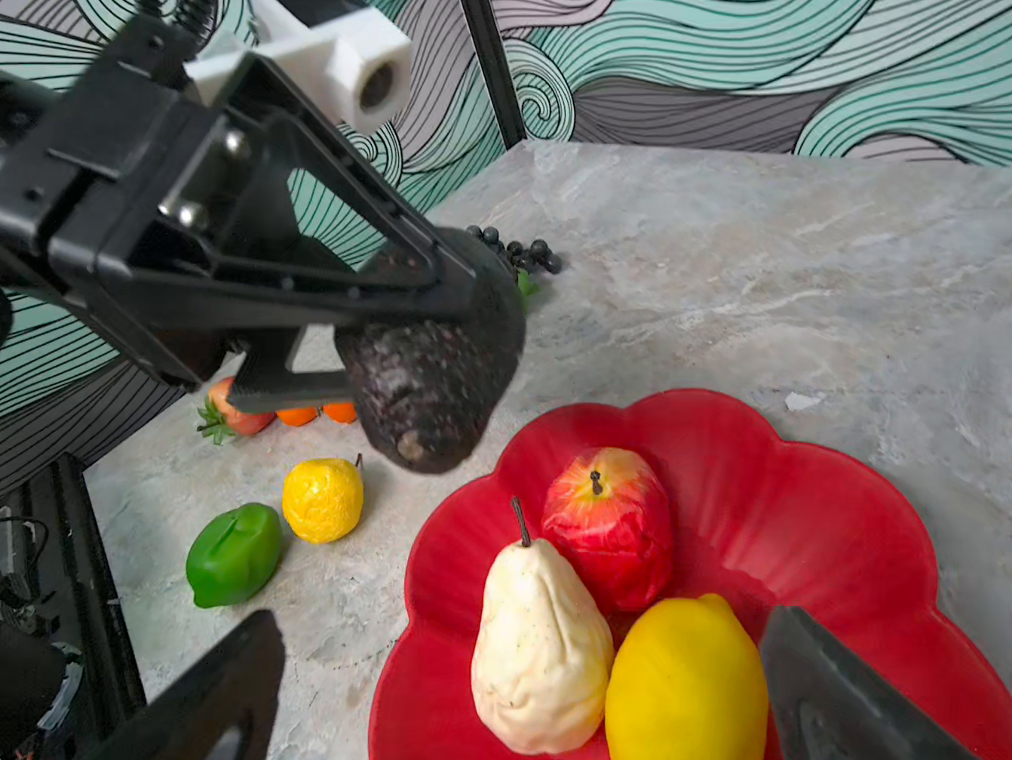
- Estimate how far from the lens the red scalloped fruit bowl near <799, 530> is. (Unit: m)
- about 0.257 meters
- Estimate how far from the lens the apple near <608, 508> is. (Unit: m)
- about 0.244 meters
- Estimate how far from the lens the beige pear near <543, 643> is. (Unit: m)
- about 0.211 meters
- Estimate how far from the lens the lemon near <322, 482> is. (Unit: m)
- about 0.349 meters
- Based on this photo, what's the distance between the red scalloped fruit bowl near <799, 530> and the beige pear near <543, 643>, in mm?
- about 142 millimeters
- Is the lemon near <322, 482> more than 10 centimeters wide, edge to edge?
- nope
